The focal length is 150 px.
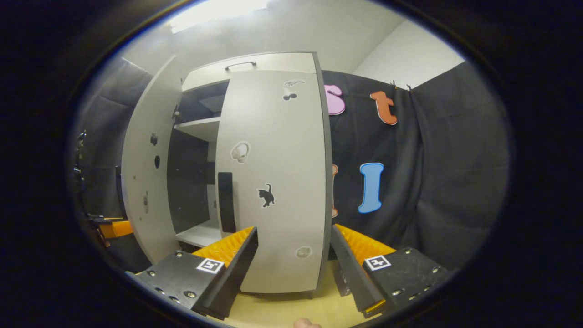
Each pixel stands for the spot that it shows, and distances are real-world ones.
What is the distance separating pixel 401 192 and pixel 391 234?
325 millimetres

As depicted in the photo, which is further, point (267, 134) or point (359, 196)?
point (359, 196)

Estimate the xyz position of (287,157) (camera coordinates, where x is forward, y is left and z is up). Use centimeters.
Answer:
(33.4, 1.1, 2.6)

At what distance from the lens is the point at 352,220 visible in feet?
2.350

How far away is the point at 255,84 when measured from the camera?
342mm

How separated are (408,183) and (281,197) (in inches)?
32.53

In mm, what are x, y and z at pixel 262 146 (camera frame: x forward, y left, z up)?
(331, 70, 55)

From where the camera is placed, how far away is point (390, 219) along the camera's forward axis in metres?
0.706

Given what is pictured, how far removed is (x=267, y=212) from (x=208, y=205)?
1.618 feet

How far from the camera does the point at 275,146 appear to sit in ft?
1.095

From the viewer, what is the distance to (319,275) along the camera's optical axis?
31.7 centimetres

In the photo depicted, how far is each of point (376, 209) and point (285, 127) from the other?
73.4cm

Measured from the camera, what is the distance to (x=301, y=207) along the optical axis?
328mm

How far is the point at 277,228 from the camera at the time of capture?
321 mm

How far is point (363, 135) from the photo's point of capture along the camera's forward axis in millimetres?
711

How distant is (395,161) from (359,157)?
259 mm

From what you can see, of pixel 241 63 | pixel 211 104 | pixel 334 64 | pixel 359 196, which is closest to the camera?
pixel 241 63

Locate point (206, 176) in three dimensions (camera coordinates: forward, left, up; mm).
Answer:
(637, 430, -52)

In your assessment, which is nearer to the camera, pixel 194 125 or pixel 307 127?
pixel 307 127

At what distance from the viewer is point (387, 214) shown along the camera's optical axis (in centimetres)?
70.8

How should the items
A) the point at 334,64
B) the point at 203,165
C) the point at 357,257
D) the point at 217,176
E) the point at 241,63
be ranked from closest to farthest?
the point at 357,257 → the point at 217,176 → the point at 241,63 → the point at 203,165 → the point at 334,64

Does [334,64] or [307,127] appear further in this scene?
[334,64]

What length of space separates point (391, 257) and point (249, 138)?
347 mm
